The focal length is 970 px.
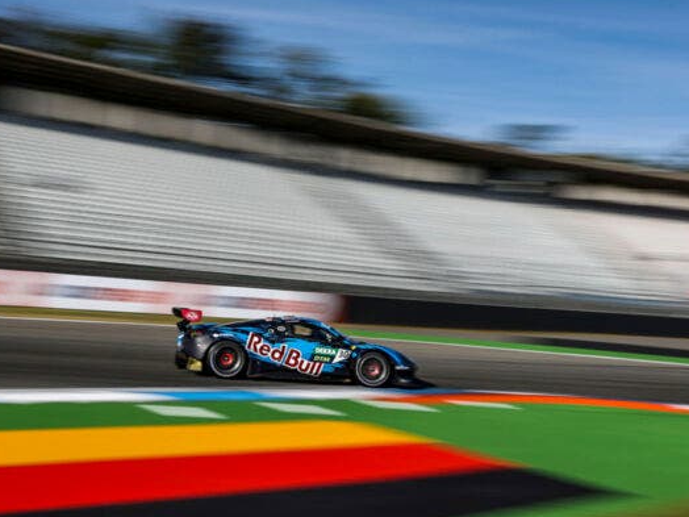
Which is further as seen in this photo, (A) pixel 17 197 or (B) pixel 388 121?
(B) pixel 388 121

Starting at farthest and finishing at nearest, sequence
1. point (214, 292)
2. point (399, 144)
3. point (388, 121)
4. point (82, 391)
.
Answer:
point (388, 121)
point (399, 144)
point (214, 292)
point (82, 391)

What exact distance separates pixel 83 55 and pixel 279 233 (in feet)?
114

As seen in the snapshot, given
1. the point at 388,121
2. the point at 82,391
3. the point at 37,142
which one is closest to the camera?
the point at 82,391

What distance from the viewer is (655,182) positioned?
39806mm

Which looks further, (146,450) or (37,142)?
(37,142)

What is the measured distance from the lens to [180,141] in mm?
29511

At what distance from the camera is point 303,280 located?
77.0 feet

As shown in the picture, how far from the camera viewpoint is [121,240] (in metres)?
22.5

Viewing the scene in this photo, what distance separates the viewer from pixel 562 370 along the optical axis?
632 inches

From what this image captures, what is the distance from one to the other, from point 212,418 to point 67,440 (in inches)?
63.7

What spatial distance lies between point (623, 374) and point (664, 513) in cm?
1018

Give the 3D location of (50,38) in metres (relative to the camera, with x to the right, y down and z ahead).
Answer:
(-16.88, -12.62, 55.98)

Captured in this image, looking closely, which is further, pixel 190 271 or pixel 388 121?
pixel 388 121

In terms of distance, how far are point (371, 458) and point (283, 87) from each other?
5697 cm

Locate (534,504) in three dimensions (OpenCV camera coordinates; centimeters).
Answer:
(126, 163, 645)

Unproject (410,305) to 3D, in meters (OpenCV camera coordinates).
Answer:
(1.58, 1.13, 23.12)

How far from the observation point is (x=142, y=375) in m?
11.5

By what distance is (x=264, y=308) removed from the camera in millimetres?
20863

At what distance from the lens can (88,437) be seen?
7.59 metres

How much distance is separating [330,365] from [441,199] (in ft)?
76.0

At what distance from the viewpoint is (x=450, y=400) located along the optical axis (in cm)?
1119

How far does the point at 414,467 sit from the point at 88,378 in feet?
16.0
